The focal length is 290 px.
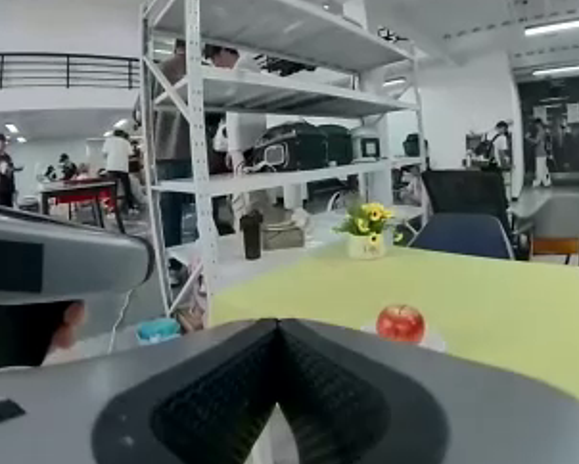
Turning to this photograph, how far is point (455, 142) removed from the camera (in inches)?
204.85

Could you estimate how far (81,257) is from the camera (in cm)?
9.9

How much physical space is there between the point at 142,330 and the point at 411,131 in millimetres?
5961

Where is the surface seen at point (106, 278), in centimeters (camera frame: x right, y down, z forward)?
(-7.6, 2.2, 10.9)

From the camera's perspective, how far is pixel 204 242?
1007 mm

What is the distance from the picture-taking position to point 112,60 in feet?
17.20

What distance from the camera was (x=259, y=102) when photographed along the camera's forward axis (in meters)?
1.56

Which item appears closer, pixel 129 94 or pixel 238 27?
pixel 238 27

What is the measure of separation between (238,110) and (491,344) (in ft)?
5.49

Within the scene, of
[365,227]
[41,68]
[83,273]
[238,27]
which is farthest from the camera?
[41,68]

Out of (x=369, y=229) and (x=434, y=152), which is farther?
(x=434, y=152)

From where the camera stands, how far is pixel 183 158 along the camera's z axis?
5.099ft

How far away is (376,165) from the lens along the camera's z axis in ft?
5.66

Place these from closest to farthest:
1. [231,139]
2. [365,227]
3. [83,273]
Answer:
[83,273], [365,227], [231,139]

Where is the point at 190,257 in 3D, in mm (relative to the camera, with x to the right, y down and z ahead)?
(-446, 125, 1284)

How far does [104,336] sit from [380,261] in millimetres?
1475

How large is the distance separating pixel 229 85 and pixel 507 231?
4.868ft

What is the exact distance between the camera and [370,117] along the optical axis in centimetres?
252.8

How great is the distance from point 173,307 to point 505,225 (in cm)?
174.3

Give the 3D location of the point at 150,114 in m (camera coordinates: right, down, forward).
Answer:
(-0.710, -0.584, 1.293)

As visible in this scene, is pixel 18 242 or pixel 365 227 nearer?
pixel 18 242

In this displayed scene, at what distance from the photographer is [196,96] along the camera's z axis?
2.907 ft

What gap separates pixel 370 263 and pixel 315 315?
1.065 ft
